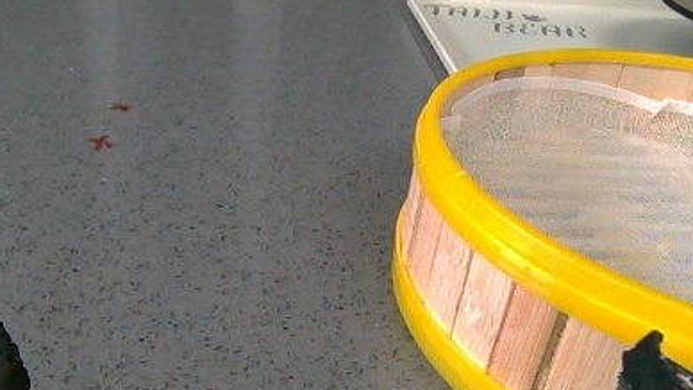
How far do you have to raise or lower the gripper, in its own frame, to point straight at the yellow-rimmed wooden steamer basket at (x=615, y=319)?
down 5 centimeters
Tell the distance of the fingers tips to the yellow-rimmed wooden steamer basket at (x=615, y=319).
12 centimeters
